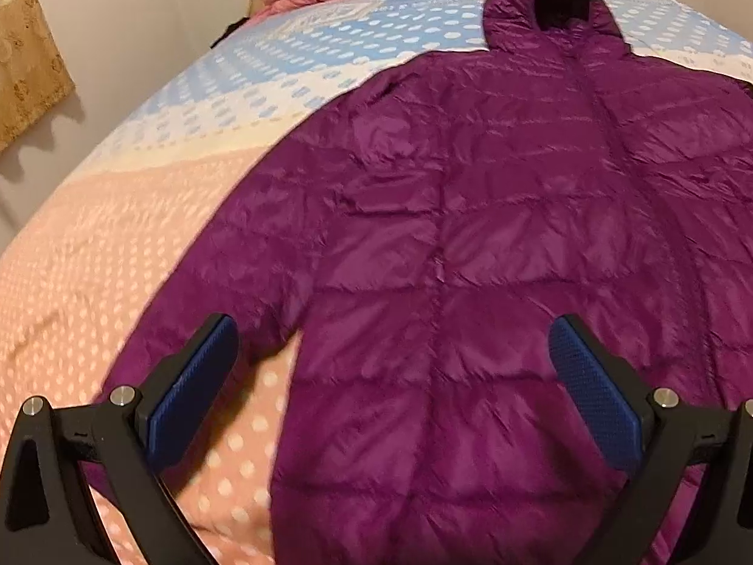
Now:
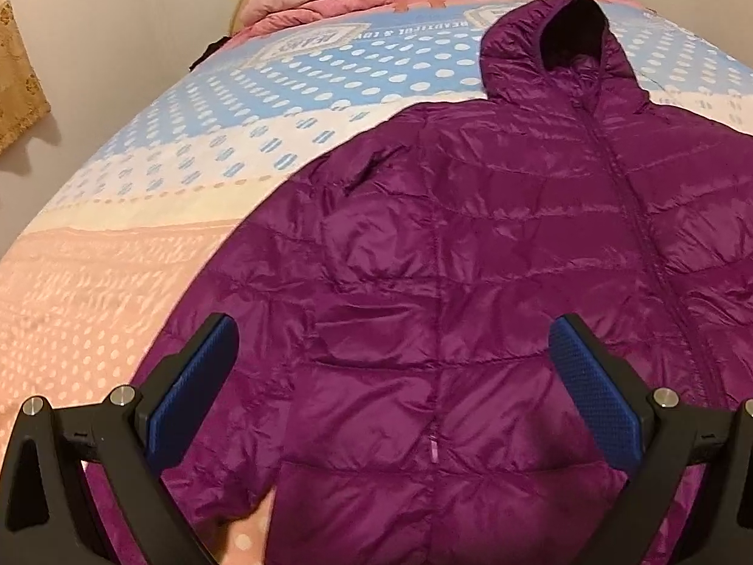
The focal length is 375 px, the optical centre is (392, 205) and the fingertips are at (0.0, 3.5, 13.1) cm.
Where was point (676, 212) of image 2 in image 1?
[642, 122]
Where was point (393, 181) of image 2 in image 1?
[406, 96]
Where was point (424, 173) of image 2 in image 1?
[432, 92]
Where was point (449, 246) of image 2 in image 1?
[451, 140]
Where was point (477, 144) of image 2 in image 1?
[476, 77]
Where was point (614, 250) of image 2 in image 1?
[592, 153]
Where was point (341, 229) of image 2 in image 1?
[363, 135]
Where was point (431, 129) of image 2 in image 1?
[438, 66]
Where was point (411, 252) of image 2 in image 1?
[420, 145]
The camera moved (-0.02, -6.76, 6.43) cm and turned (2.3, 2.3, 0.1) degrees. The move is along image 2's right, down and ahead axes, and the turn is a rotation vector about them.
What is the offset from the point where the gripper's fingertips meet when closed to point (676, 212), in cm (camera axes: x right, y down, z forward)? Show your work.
In image 1: (642, 122)
Lens distortion: too large to triangulate
Estimated depth: about 22.0 cm
Right of the camera: about 21.1 cm
Down from the camera: about 0.5 cm
From the fingertips = (right, down, depth) - fingertips = (21.1, 0.5, 22.0) - (0.0, 3.5, 13.1) = (21.1, -3.0, 8.9) cm
Between the fingers? no
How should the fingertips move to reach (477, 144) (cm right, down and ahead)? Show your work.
In image 1: (476, 77)
Lens distortion: too large to triangulate
Estimated depth: about 32.2 cm
Right of the camera: about 7.5 cm
Down from the camera: about -5.4 cm
From the fingertips = (right, down, depth) - fingertips = (7.5, -5.4, 32.2) - (0.0, 3.5, 13.1) = (7.5, -8.9, 19.1) cm
Between the fingers? no
